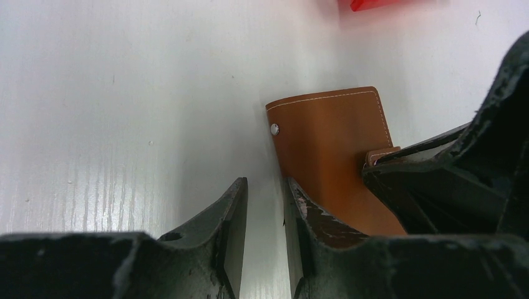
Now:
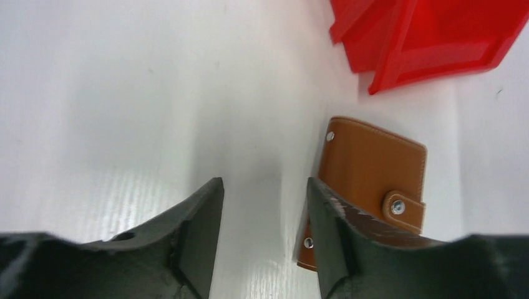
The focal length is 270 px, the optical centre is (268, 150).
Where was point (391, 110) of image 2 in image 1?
[374, 37]
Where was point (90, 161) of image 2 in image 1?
[31, 99]
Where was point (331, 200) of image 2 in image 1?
on the gripper
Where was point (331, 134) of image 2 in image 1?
moved
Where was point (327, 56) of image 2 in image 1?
out of view
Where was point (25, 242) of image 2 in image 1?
on the gripper
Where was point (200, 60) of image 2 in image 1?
out of view
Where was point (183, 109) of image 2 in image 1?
[143, 36]
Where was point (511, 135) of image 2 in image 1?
[491, 61]
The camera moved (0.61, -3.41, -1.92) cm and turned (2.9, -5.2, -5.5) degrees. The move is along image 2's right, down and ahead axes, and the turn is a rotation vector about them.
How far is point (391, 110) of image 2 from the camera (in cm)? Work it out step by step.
Same point in image 1: (374, 37)
Lens distortion: small
Without the rotation = (374, 37) rotated by (-2.9, 5.2, 5.5) degrees = (411, 60)
Disparity in y = 60 - 110 = -50 px
Pixels from centre = 60 - 150 = -90 px
Depth = (focal length * move down - pixels from centre * move ahead) / disparity = (270 * (-3.41) - (-90) * (-1.92)) / (-50) = (-920.7 - 172.8) / (-50) = -1093.5 / (-50) = 21.9 cm
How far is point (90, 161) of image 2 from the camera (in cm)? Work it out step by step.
Same point in image 1: (31, 99)
Lens distortion: small
Without the rotation = (31, 99) rotated by (-2.9, 5.2, 5.5) degrees = (78, 97)
Disparity in y = 97 - 161 = -64 px
Pixels from centre = 97 - 150 = -53 px
Depth = (focal length * move down - pixels from centre * move ahead) / disparity = (270 * (-3.41) - (-53) * (-1.92)) / (-64) = (-920.7 - 101.76) / (-64) = -1022.46 / (-64) = 16.0 cm
